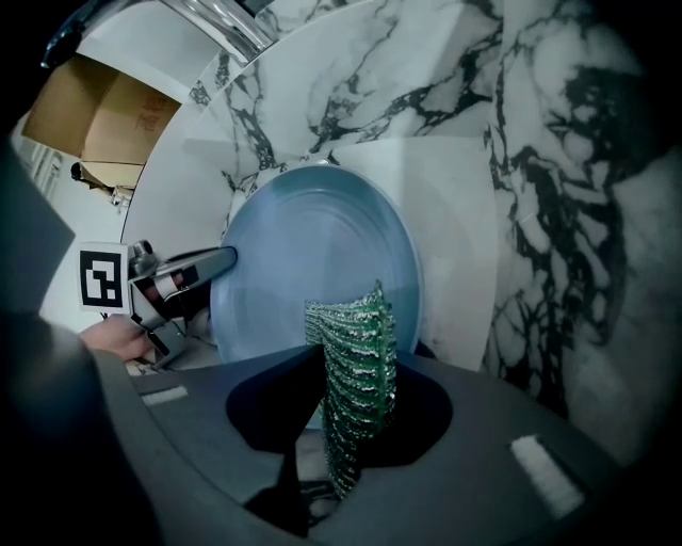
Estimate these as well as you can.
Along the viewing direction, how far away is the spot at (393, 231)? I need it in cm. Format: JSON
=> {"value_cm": 11}
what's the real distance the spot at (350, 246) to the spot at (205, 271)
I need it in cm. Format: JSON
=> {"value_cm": 17}
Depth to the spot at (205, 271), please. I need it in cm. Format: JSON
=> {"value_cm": 16}
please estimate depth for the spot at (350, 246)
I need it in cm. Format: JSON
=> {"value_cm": 14}
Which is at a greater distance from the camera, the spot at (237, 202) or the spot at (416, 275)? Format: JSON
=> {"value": "spot at (237, 202)"}
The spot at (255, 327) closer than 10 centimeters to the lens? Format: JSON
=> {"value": false}
